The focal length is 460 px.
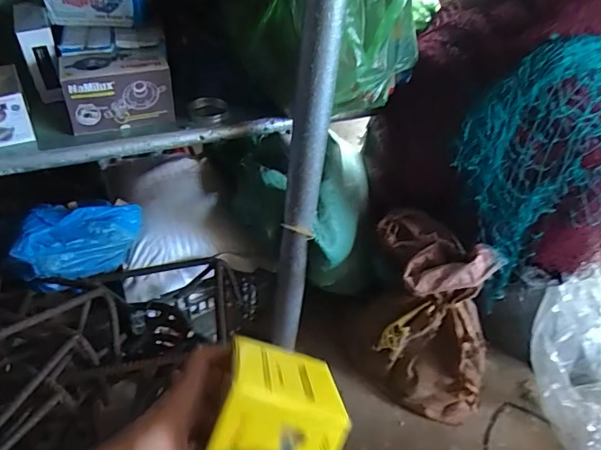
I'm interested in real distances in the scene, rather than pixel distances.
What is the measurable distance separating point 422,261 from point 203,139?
473mm

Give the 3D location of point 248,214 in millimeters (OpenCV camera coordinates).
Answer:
(-103, -22, 914)

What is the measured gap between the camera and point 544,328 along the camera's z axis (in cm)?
106.2

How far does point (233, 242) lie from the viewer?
1.038 meters

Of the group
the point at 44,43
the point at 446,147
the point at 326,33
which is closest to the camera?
the point at 326,33

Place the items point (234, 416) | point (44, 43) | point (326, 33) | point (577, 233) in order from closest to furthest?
point (234, 416), point (326, 33), point (44, 43), point (577, 233)

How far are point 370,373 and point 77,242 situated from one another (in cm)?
75.0

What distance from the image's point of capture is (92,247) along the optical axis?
0.855 metres

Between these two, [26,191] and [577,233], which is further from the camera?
[26,191]

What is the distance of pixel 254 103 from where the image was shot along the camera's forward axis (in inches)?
32.02

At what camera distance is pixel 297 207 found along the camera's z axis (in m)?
0.831

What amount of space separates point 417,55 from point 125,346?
2.464ft

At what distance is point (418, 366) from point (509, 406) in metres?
0.255

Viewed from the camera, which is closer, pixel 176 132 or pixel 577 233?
pixel 176 132

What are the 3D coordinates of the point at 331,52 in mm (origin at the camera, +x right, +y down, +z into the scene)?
(44, -243, 639)

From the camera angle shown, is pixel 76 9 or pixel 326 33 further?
pixel 76 9

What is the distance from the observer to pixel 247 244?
1046 mm

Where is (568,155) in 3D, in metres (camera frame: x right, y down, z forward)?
(0.443, -0.117, 0.792)

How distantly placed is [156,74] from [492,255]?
68.4cm

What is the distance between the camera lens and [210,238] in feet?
3.332

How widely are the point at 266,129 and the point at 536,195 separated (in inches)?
19.13

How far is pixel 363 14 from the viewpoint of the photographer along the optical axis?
783 mm

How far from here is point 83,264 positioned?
0.856m
